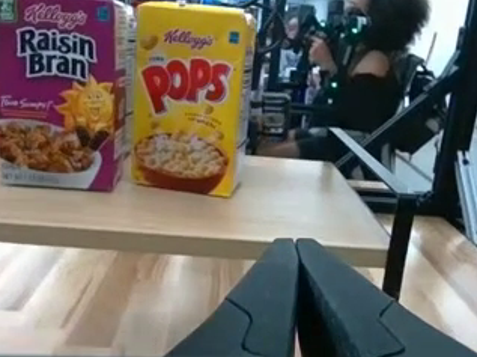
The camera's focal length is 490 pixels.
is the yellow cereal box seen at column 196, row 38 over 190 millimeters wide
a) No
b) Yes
a) No
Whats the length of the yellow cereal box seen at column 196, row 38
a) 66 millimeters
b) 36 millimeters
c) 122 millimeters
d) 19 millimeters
c) 122 millimeters
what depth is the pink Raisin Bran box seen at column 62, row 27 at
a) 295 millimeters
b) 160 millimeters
a) 295 millimeters
